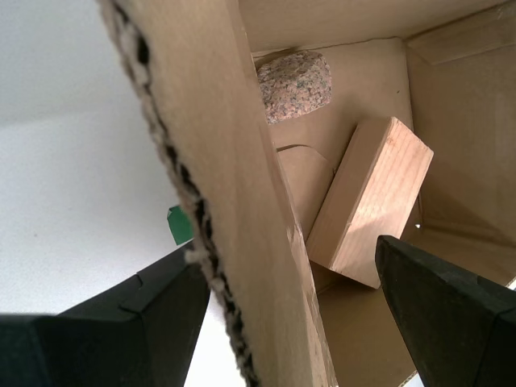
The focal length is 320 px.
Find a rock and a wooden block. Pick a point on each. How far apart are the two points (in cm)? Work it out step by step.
Rock: at (296, 80), depth ≈ 20.2 cm
Wooden block: at (375, 187), depth ≈ 22.9 cm
Offset in the image plane ≈ 9.0 cm
Depth offset = 22.9 - 20.2 = 2.7 cm
Straight-line distance = √(offset in the image plane² + depth offset²) = √(9.0² + 2.7²) = 9.4 cm
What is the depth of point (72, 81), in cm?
16.4
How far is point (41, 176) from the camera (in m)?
0.16
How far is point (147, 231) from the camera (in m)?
0.19
